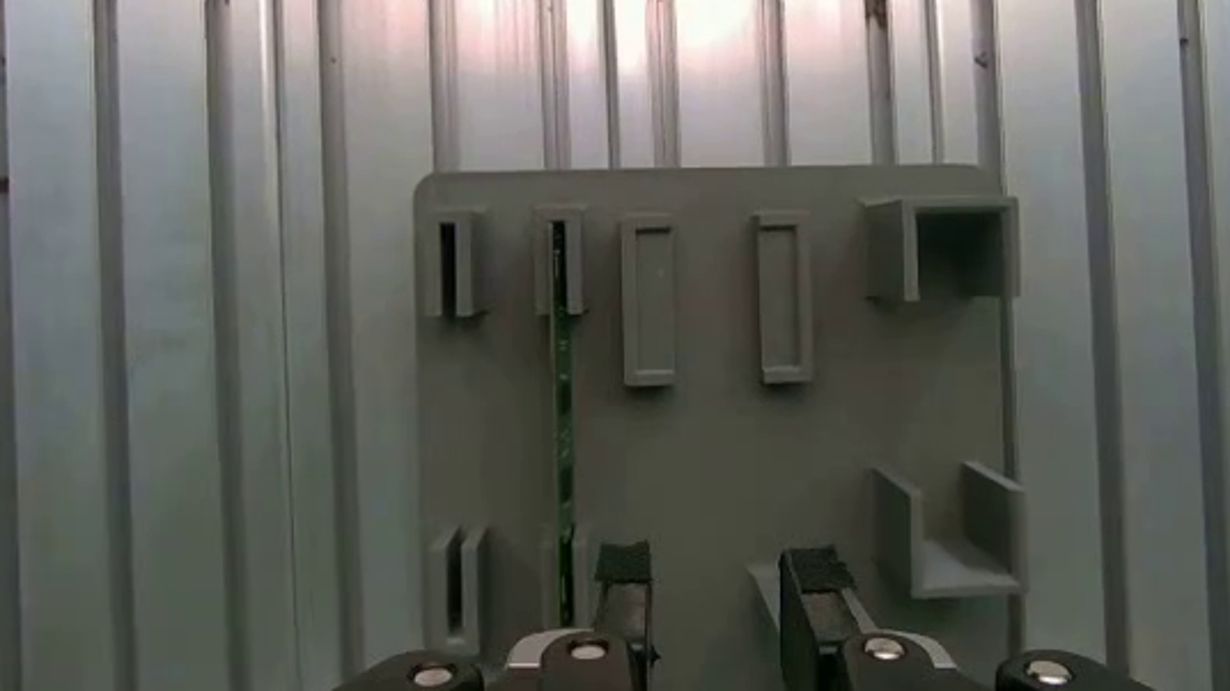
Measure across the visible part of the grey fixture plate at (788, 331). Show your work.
Real size ≈ 20.6 cm
Opposite edges: (421, 473), (1004, 464)
Size in the image = √((1004 - 421)² + (473 - 464)²) = 583 px
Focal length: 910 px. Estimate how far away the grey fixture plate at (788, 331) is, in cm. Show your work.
Depth = focal length · real size / size in the image = 910 · 20.6 / 583 = 32.2 cm
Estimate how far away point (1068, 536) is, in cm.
33.0
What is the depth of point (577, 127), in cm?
32.8
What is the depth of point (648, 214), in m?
0.318
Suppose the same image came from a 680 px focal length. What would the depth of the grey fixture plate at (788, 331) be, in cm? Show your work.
Depth = focal length · real size / size in the image = 680 · 20.6 / 583 = 24.0 cm
